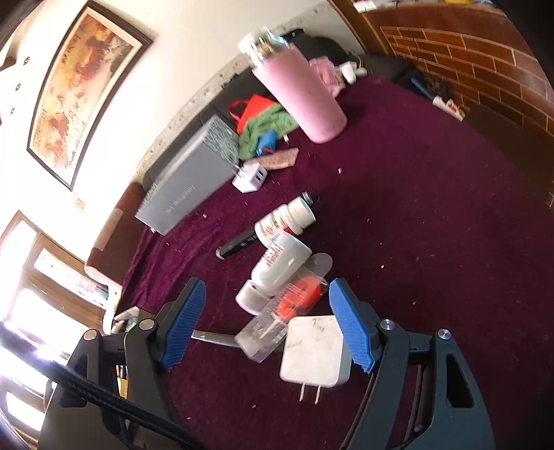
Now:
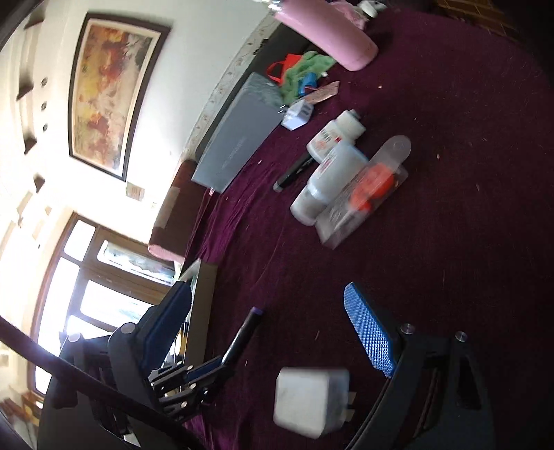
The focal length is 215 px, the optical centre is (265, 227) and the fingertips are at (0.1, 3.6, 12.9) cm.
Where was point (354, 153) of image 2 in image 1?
[300, 248]
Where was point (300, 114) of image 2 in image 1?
[252, 180]
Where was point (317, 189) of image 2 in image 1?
[259, 281]
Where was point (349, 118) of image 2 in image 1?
[301, 205]
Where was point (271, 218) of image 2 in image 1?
[211, 283]
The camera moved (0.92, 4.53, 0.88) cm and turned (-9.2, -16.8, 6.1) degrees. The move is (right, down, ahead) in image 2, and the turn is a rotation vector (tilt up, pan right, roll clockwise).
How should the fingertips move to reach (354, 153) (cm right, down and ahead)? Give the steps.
Match in image 1: (300, 248)
Lens distortion: too large to triangulate
Depth ≈ 15.2 cm
Right of the camera ≈ 7.0 cm
Down from the camera ≈ -5.9 cm
From the fingertips = (right, down, depth) − fingertips = (7.0, -5.9, 15.2) − (0.1, 3.6, 12.9) = (6.9, -9.5, 2.3) cm
Between the fingers? no
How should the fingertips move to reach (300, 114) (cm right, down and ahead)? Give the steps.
Match in image 1: (252, 180)
Lens distortion: too large to triangulate
Depth ≈ 28.3 cm
Right of the camera ≈ 5.1 cm
Down from the camera ≈ -16.8 cm
From the fingertips = (right, down, depth) − fingertips = (5.1, -16.8, 28.3) − (0.1, 3.6, 12.9) = (5.0, -20.4, 15.4) cm
Between the fingers? no
